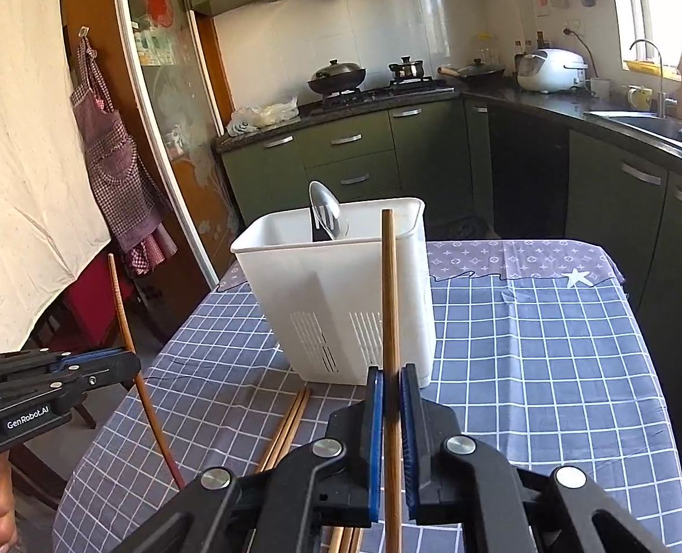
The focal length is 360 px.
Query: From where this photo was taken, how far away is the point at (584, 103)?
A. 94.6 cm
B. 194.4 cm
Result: A. 94.6 cm
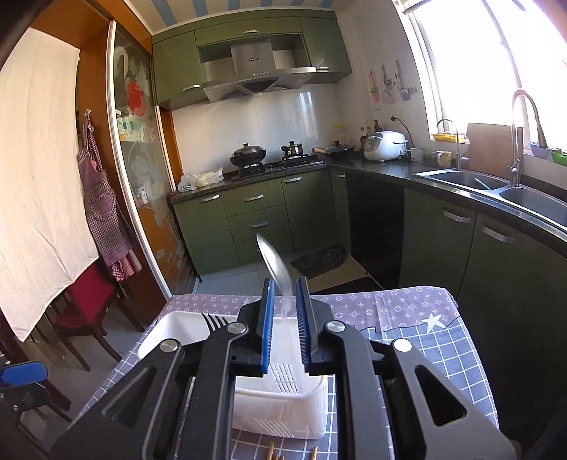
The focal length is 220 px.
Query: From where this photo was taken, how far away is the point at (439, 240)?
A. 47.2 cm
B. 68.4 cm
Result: B. 68.4 cm
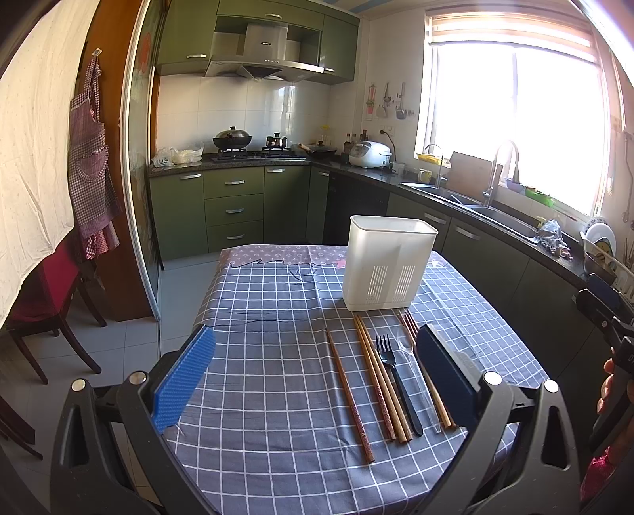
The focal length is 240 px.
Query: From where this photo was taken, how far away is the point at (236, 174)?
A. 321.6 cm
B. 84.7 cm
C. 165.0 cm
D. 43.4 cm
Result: C. 165.0 cm
